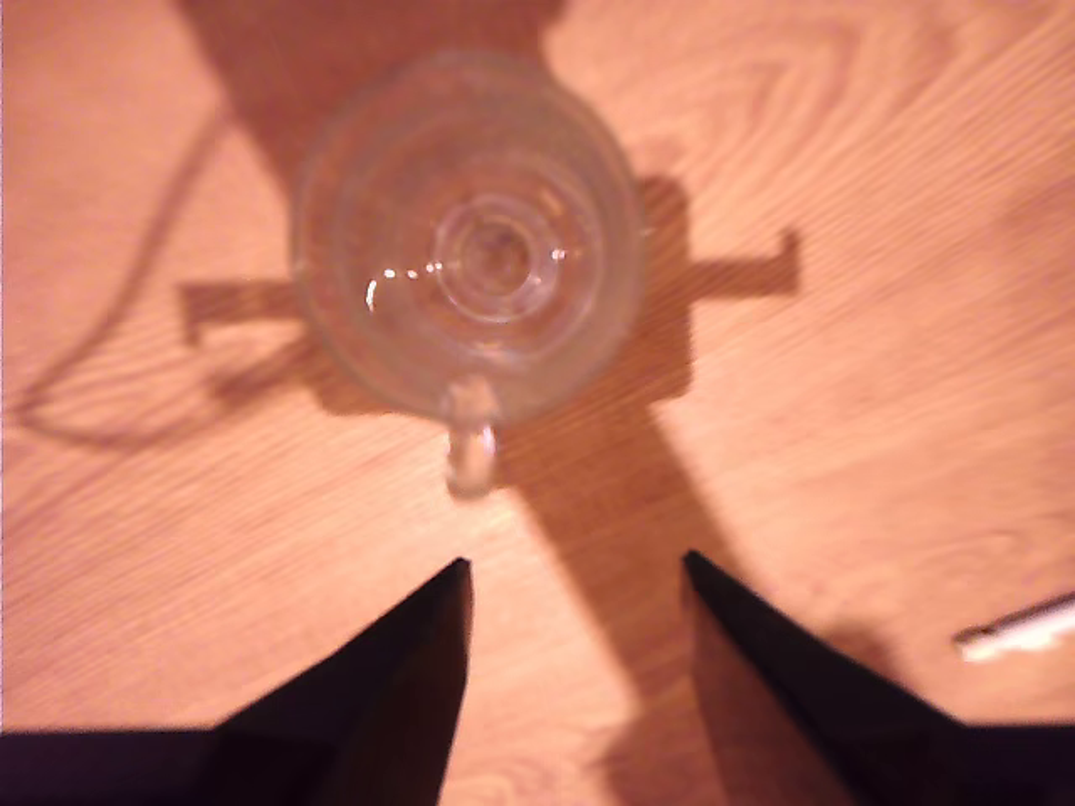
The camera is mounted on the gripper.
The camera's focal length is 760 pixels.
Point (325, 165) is 0.0 centimetres above the table.
